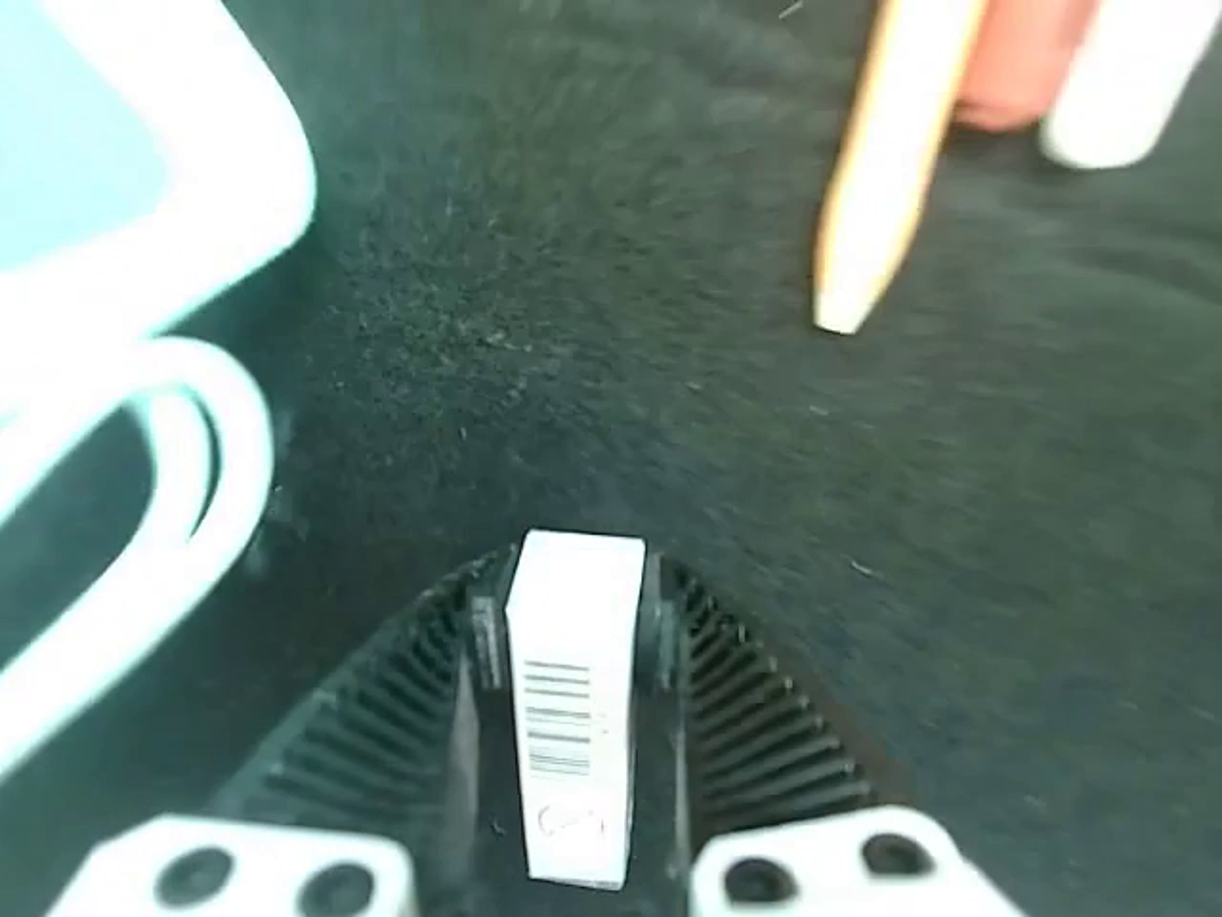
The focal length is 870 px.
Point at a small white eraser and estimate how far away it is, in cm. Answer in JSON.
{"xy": [575, 593], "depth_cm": 12.9}
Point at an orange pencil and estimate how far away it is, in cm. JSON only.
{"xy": [923, 37], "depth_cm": 12.8}
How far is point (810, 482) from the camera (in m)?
0.158
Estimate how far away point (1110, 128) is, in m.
0.134
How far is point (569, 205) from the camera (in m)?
0.141
